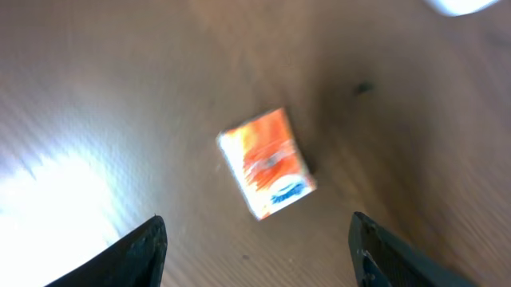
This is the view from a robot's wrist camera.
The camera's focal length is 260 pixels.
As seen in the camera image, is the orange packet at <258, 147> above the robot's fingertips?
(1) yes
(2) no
(1) yes
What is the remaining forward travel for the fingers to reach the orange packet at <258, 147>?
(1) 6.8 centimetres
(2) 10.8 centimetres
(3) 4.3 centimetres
(2) 10.8 centimetres
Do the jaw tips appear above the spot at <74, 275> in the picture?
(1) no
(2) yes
(2) yes
